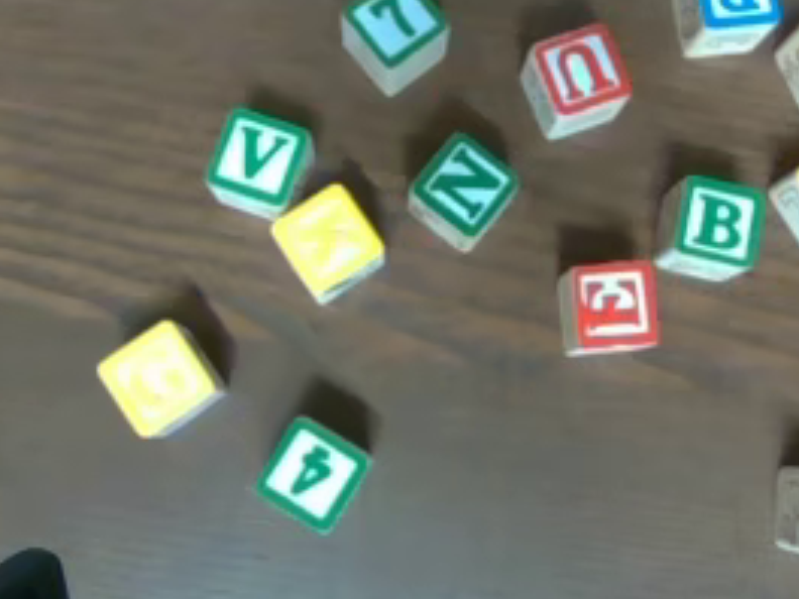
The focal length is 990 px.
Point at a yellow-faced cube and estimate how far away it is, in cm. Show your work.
Location: (328, 240)
Edges: (302, 203), (356, 283)
Span in pixels = sqrt((356 - 302)^2 + (283 - 203)^2) = 97 px
True span: about 3.4 cm
Distance from the camera = focal length * true span / span in pixels = 990 * 3.4 / 97 = 34.7 cm
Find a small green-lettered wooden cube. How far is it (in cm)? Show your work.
Location: (470, 186)
Edges: (433, 229), (491, 155)
Span in pixels = sqrt((491 - 433)^2 + (229 - 155)^2) = 94 px
True span: about 3.4 cm
Distance from the camera = focal length * true span / span in pixels = 990 * 3.4 / 94 = 35.8 cm
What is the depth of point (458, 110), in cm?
39.1
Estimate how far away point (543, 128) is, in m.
0.389
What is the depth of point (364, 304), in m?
0.376
